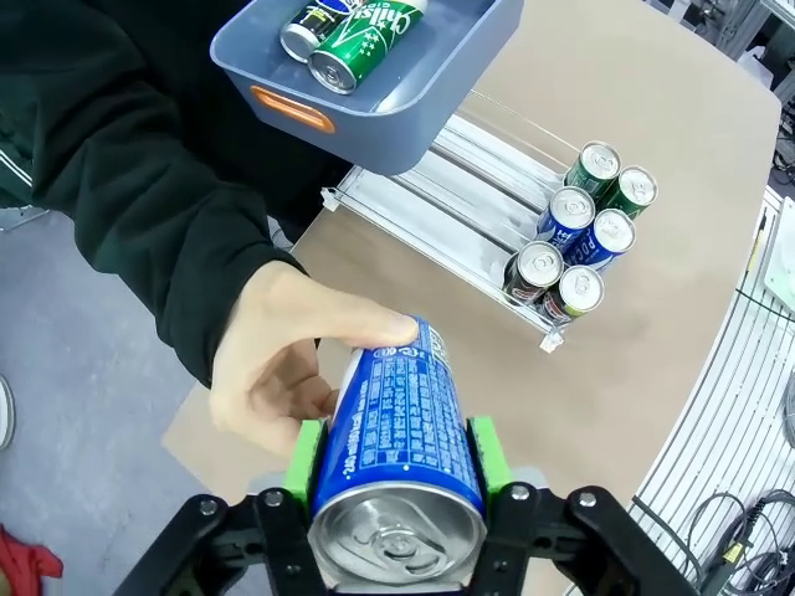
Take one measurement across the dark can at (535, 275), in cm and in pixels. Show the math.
Physical size ≈ 4.9 cm
Edge pixels: (517, 254), (546, 288)
Size in the image = sqrt((546 - 517)^2 + (288 - 254)^2) = 45 px
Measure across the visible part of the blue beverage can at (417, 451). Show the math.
Physical size ≈ 4.0 cm
Edge pixels: (325, 456), (469, 449)
Size in the image = sqrt((469 - 325)^2 + (456 - 449)^2) = 144 px
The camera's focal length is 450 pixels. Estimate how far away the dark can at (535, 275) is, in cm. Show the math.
Distance = focal length * physical size / size in the image = 450 * 4.9 / 45 = 49.0 cm
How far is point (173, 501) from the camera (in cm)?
140.7
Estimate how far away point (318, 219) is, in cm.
63.1
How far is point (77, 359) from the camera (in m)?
1.535
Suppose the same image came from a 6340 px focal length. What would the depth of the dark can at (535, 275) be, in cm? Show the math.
Distance = focal length * physical size / size in the image = 6340 * 4.9 / 45 = 690.4 cm
